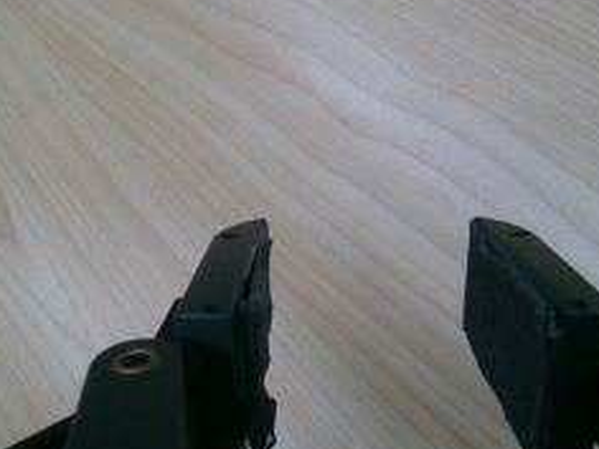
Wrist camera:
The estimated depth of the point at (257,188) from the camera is 18.1cm.
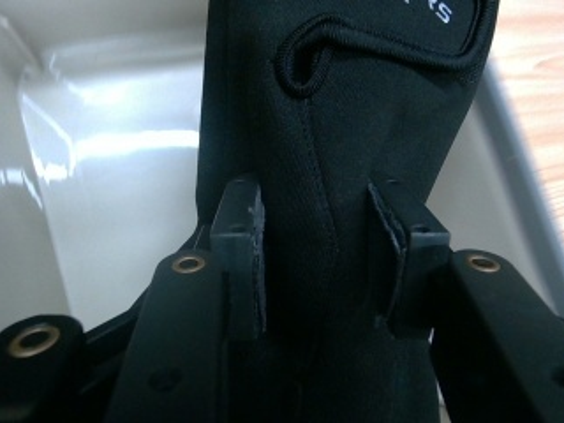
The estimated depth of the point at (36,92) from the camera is 19.2cm.
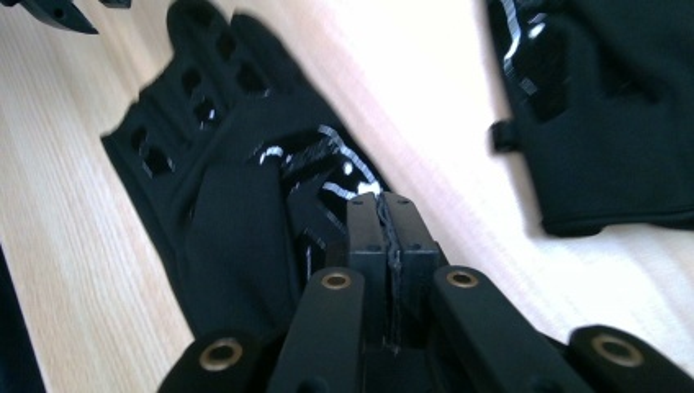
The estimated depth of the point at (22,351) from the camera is 15.9cm.
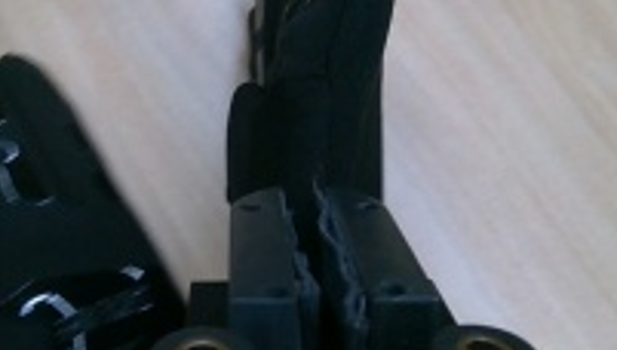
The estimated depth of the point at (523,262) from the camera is 22.8cm.
